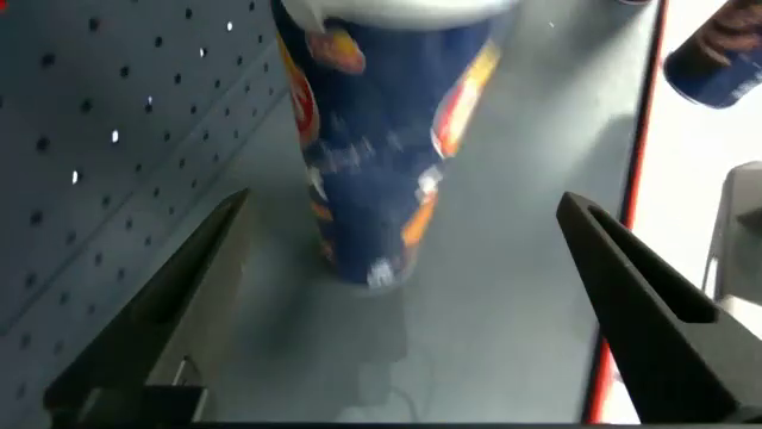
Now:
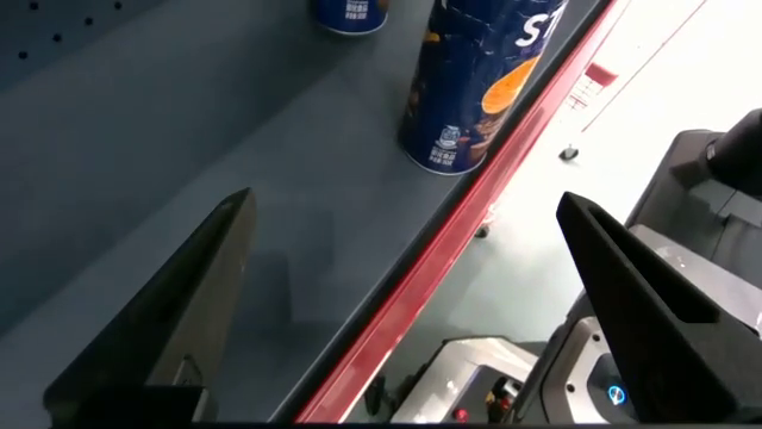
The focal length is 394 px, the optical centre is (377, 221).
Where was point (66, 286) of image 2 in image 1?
out of view
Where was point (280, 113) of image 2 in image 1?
[370, 339]
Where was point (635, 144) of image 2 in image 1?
hidden
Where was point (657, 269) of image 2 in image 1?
on the gripper
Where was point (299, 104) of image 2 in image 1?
[387, 318]
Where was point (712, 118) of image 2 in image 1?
hidden
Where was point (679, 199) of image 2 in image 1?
out of view
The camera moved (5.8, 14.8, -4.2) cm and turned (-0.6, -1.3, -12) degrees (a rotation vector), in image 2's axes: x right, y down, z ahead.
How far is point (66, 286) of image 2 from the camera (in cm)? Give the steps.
In image 1: out of view, so can't triangulate
Depth ~ 21.7 cm
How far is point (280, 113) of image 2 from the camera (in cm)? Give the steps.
In image 1: (370, 339)
Lens distortion: small
Without the rotation = (370, 339) rotated by (0.6, 1.3, 12) degrees = (355, 331)
Disparity in y = 331 - 113 = 218 px
Pixels from centre = 331 - 221 = 110 px
Depth = (focal length * move down - pixels from centre * move ahead) / disparity = (394 * 14.8 - 110 * (-4.2)) / 218 = (5831.2 - (-462)) / 218 = 6293.2 / 218 = 28.9 cm
